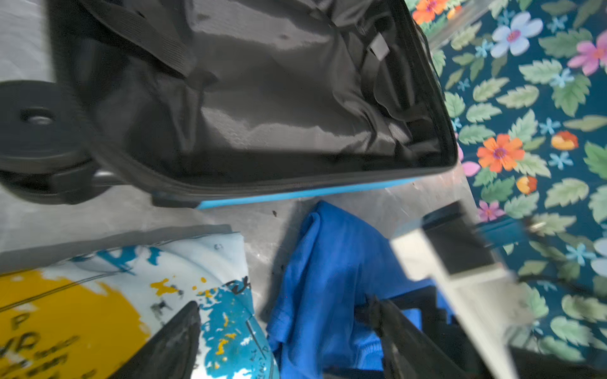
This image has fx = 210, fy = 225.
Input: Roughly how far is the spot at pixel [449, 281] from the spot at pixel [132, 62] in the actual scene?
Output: 23.0 cm
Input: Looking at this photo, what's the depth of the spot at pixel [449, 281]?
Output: 12.0 cm
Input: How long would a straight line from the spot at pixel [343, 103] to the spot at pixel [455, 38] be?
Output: 58.5 cm
